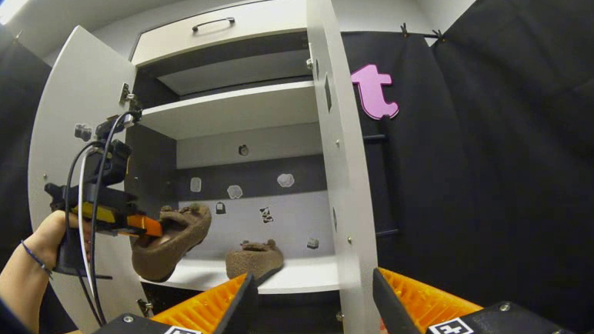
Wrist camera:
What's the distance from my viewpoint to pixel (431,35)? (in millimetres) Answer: 1103 millimetres
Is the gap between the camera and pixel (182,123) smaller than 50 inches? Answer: yep
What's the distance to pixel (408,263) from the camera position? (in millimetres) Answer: 864 millimetres
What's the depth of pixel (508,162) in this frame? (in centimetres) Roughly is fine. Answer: 71 centimetres
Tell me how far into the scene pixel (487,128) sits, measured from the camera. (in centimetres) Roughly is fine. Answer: 82 centimetres
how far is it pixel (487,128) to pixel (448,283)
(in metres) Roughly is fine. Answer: 0.79 metres
